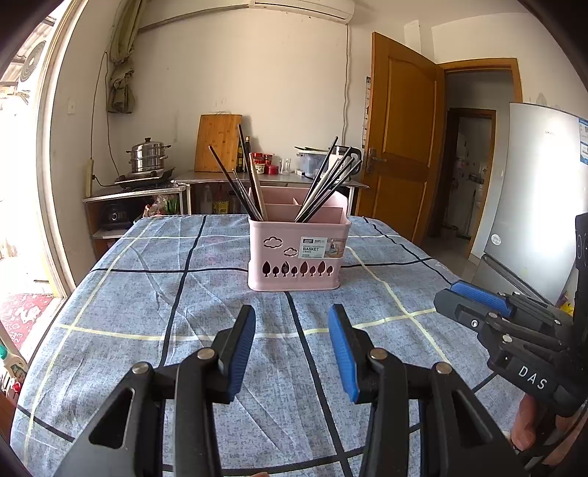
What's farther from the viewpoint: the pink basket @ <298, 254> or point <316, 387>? pink basket @ <298, 254>
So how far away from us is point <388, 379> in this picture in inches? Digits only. 2.4
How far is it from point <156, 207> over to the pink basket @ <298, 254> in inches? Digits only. 47.0
